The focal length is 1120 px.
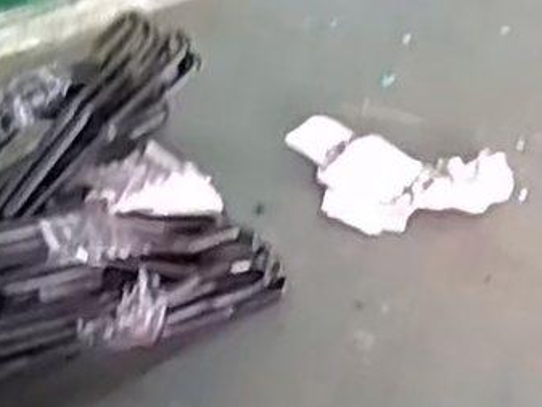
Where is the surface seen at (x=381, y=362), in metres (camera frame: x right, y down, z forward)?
(0.058, 0.084, 0.600)

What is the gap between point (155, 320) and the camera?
54.3 cm

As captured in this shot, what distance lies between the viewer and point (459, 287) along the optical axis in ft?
2.076

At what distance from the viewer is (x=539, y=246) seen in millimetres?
654

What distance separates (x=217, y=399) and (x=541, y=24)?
37.8 cm

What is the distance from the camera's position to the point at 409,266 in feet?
2.100

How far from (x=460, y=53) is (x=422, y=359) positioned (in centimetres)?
24.9

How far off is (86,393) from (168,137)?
0.185m

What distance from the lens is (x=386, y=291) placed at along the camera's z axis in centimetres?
62.8

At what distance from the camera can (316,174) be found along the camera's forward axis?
0.669 meters

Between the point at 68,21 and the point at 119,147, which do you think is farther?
the point at 68,21

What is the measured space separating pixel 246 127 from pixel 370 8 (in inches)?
6.11

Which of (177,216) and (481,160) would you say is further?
(481,160)

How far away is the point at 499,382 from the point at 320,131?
0.181 meters

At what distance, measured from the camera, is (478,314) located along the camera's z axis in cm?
62.3

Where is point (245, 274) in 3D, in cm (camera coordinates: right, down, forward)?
(-1.3, 3.6, 57.8)

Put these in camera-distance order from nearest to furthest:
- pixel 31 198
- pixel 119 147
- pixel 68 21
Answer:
pixel 31 198
pixel 119 147
pixel 68 21

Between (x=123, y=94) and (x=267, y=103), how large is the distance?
0.109 meters

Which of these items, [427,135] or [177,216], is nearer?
[177,216]

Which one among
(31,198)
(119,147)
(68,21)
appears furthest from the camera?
(68,21)

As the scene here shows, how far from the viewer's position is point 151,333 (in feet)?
1.783

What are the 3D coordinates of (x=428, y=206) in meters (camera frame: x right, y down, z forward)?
(0.092, 0.002, 0.661)

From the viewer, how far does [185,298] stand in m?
0.559
